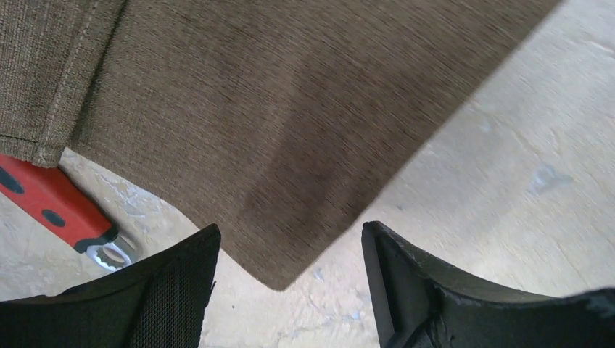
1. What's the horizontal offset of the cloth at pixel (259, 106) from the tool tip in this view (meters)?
left: 0.016
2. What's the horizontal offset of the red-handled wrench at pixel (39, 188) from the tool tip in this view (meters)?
left: 0.143
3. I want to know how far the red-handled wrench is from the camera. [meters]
0.170
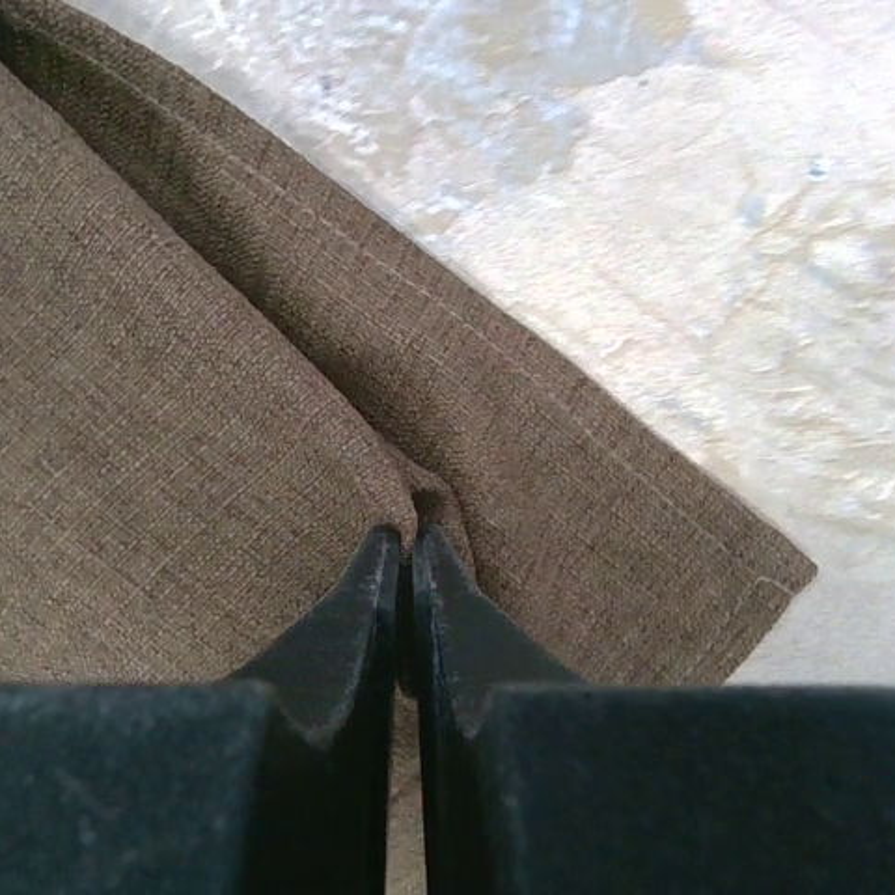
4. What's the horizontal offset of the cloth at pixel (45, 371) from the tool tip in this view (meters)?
left: 0.069
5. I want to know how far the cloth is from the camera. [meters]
0.156
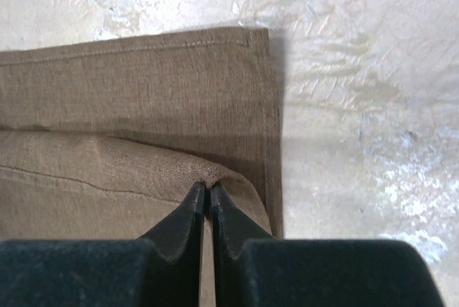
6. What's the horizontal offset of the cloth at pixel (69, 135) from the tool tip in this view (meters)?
left: 0.111
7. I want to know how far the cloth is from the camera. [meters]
0.240
